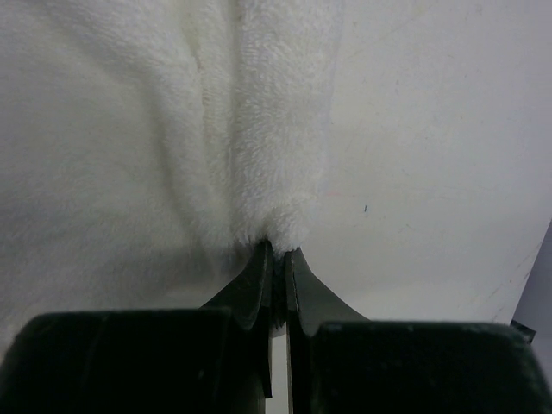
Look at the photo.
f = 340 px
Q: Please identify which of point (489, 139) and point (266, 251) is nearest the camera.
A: point (266, 251)
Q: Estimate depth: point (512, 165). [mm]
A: 304
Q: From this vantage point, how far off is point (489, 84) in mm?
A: 249
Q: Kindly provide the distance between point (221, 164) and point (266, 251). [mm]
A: 38
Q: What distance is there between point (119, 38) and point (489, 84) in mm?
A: 254
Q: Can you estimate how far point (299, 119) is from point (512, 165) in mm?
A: 267
